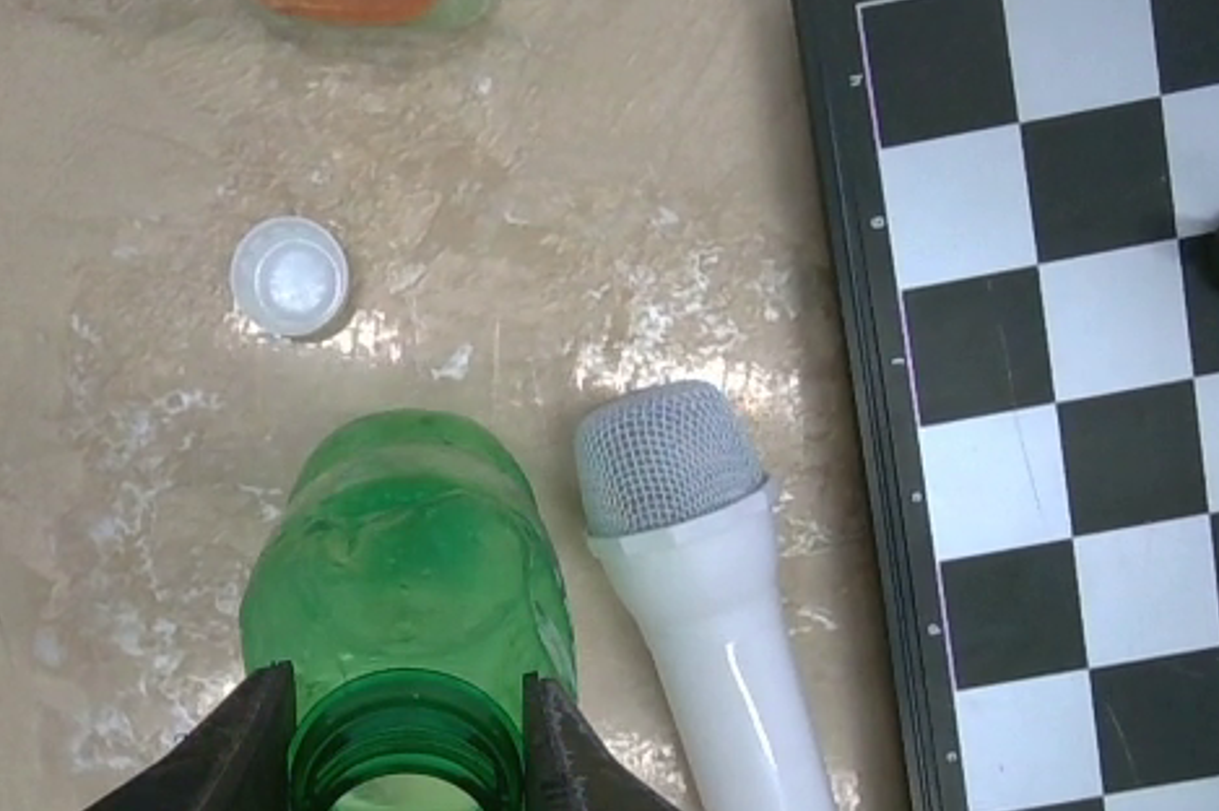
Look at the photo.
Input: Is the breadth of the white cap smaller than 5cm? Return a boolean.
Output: true
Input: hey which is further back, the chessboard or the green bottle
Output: the chessboard
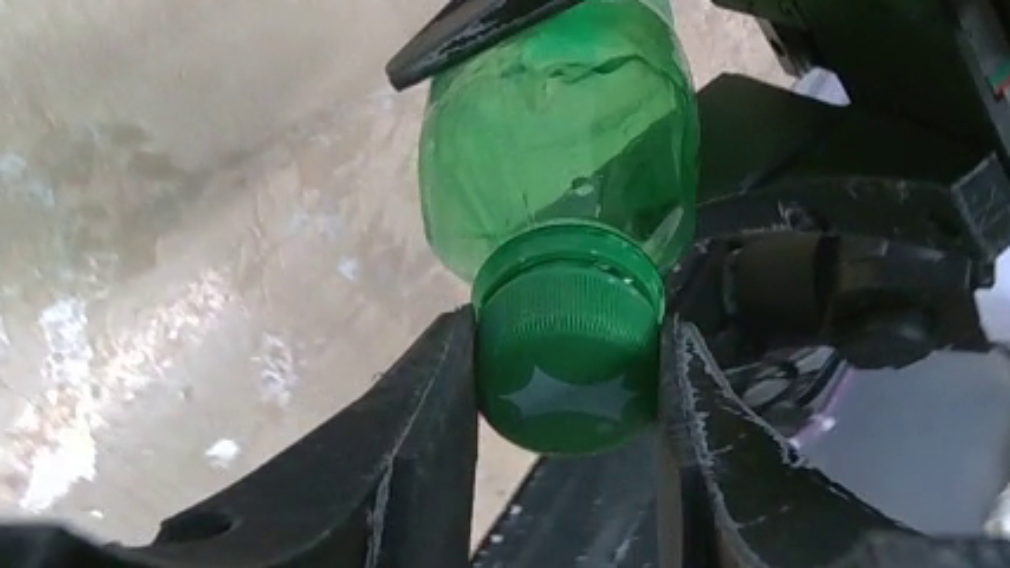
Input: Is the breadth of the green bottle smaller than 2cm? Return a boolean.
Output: false
